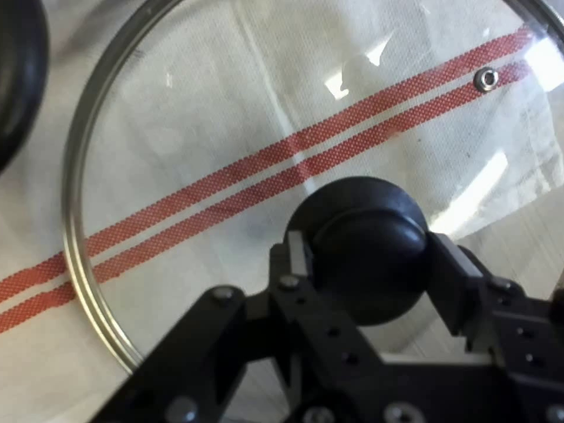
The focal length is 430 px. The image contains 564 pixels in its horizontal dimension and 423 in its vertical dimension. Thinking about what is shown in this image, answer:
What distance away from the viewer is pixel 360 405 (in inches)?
2.90

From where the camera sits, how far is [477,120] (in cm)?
22.7

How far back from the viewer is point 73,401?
0.239 meters

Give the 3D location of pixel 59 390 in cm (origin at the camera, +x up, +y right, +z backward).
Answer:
(-9.8, -12.1, -23.6)

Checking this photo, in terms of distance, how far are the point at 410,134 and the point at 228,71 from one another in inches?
3.86

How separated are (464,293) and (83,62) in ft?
0.608

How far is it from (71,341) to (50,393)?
34 millimetres

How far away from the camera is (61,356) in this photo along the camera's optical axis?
0.231 metres

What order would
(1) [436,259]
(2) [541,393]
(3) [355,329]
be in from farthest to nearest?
(1) [436,259] → (3) [355,329] → (2) [541,393]

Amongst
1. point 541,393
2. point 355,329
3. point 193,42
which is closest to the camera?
point 541,393

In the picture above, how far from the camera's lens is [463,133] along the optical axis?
228mm

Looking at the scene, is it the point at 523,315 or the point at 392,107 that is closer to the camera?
the point at 523,315

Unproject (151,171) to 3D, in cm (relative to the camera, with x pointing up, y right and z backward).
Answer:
(2.0, -6.4, -21.3)

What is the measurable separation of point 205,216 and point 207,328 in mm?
123

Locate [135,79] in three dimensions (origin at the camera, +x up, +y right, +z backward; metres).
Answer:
(0.062, -0.068, -0.202)

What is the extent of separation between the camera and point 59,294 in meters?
0.223

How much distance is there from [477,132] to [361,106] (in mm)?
66

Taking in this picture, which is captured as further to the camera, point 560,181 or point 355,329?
point 560,181

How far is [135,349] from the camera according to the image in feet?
0.713

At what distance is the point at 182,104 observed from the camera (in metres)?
0.207

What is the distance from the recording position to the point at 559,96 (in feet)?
0.754

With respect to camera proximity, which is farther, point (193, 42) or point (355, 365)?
point (193, 42)
